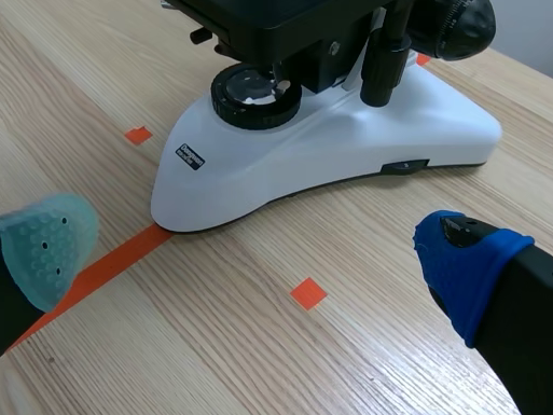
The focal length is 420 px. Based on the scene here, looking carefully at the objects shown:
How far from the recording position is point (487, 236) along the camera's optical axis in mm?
91

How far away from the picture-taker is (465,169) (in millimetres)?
381

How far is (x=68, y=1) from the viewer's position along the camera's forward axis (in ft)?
1.72

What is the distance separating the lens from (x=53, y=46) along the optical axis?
1.531 feet

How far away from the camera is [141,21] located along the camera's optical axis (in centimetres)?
50.4

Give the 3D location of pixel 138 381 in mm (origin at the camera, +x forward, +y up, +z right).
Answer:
(261, -108, -86)

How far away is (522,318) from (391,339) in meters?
0.22

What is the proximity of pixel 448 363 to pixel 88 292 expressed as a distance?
0.25 metres

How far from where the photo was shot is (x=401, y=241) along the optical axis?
1.086 feet

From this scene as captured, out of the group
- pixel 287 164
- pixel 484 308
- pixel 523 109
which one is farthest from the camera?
pixel 523 109

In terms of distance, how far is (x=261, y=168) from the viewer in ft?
0.97

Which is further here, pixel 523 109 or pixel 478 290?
pixel 523 109

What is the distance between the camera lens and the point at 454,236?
0.331ft

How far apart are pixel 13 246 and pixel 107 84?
383 mm

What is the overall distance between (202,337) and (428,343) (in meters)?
0.15

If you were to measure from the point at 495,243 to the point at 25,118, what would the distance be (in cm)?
42.8

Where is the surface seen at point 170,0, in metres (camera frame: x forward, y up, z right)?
(0.198, 0.097, -0.049)

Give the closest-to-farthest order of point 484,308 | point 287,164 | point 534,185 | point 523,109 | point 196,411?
point 484,308
point 196,411
point 287,164
point 534,185
point 523,109

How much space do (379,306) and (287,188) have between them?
0.11 meters

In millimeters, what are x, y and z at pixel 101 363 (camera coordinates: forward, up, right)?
(266, -99, -111)

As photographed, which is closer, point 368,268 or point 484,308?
point 484,308

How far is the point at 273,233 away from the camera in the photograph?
33.1cm

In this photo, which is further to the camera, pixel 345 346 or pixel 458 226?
pixel 345 346
